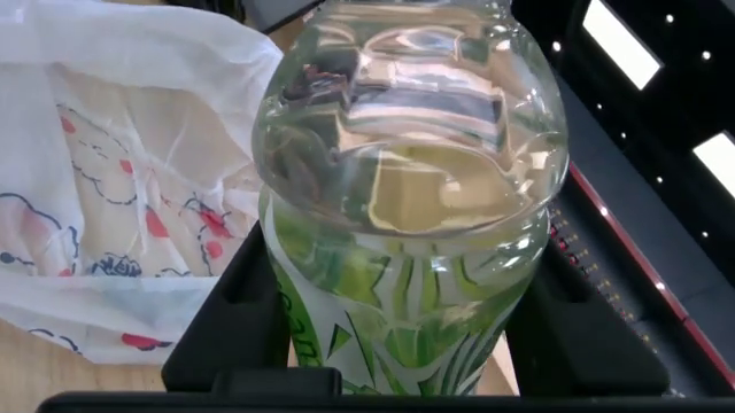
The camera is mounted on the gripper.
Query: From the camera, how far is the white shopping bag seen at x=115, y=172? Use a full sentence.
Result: The z-distance from the camera to the white shopping bag seen at x=115, y=172 is 29.5 centimeters.
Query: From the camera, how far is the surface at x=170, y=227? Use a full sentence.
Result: The z-distance from the camera to the surface at x=170, y=227 is 31.5 centimeters.
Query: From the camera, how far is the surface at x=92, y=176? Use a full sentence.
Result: The z-distance from the camera to the surface at x=92, y=176 is 27.5 centimeters.
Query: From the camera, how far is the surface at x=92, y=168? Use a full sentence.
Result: The z-distance from the camera to the surface at x=92, y=168 is 27.8 centimeters.
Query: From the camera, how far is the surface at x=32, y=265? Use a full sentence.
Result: The z-distance from the camera to the surface at x=32, y=265 is 20.1 centimeters.
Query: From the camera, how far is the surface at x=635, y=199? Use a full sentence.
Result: The z-distance from the camera to the surface at x=635, y=199 is 198.5 centimeters.
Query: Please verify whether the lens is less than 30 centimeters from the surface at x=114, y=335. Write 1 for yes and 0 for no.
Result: 1
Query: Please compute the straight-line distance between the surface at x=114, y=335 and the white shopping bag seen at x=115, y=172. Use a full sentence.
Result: The actual distance between the surface at x=114, y=335 and the white shopping bag seen at x=115, y=172 is close to 14.5 centimeters.
